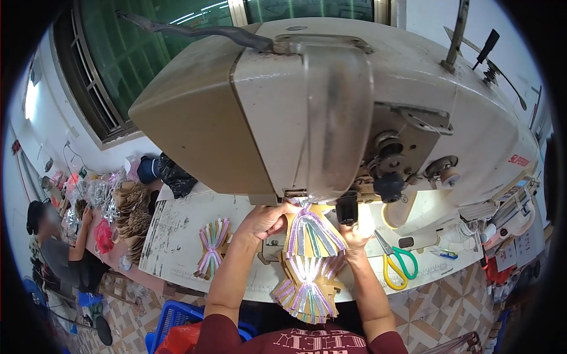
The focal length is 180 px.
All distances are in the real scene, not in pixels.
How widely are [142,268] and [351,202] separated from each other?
64.4 cm

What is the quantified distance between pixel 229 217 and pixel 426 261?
57.8 cm

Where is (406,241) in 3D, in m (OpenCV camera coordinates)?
(0.338, 0.167, 0.386)

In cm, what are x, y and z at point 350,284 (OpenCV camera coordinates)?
(16.2, 24.8, 35.6)

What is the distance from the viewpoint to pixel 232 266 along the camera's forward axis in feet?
0.974

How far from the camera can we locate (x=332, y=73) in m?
0.061

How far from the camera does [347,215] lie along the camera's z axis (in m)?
0.153

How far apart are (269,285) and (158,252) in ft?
1.225

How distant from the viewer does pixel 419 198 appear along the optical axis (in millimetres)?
297

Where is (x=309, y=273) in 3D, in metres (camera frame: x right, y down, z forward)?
(0.060, 0.207, 0.357)

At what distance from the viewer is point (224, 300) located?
287 mm

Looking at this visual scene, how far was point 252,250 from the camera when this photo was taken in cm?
31.0

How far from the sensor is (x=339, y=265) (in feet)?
1.234

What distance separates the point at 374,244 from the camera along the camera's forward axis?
403mm

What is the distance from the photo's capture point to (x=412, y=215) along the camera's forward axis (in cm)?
32.2
